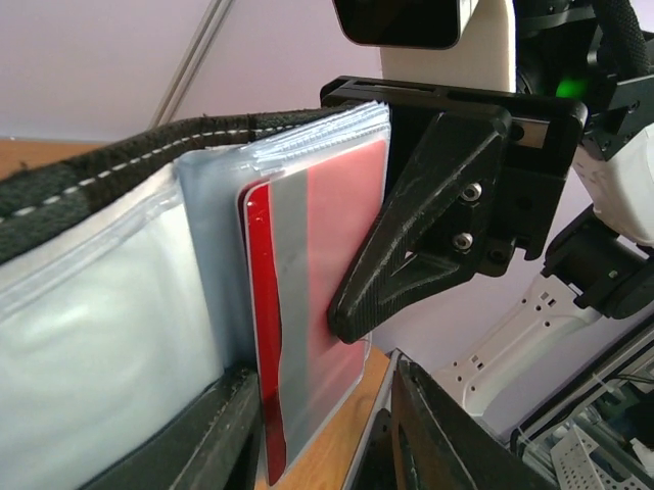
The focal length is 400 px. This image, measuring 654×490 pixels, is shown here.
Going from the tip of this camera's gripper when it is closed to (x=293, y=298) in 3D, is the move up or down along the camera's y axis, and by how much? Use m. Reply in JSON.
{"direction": "up", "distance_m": 0.021}

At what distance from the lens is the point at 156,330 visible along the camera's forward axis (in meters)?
0.07

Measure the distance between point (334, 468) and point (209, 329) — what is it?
500 mm

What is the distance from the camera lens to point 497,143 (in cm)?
12.4

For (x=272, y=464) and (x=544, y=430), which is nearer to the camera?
(x=272, y=464)

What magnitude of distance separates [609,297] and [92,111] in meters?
0.86

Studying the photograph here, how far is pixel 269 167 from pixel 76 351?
0.04 metres

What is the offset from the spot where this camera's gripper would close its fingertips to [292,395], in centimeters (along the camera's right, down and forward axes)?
(-0.9, 0.6, 0.8)

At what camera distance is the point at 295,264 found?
90 mm

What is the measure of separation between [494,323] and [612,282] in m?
0.41

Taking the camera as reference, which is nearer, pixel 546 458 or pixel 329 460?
pixel 329 460

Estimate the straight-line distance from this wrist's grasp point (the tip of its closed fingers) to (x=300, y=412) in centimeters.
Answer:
2.1

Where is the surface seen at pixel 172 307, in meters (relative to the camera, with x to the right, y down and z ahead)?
(-0.026, 0.011, 0.070)

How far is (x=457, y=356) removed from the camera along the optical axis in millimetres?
811

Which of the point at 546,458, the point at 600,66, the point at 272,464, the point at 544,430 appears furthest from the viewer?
the point at 546,458

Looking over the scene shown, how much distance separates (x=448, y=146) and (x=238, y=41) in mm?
824

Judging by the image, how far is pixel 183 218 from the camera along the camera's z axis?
2.67 inches

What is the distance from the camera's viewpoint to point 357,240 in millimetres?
112

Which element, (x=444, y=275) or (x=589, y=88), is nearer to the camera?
(x=444, y=275)

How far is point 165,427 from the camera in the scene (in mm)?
72

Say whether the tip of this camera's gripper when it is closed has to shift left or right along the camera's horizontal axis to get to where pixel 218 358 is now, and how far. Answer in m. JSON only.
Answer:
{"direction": "left", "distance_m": 0.022}

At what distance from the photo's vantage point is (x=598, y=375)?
2.300 feet

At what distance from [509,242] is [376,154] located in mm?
76

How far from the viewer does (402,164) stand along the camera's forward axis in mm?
148

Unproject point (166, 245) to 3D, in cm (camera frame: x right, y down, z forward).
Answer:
(-2.6, 0.1, 6.6)

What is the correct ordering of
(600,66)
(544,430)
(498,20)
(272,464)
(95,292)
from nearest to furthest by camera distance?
(95,292) < (272,464) < (498,20) < (600,66) < (544,430)

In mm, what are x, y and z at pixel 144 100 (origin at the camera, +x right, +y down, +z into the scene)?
(-378, -299, 838)
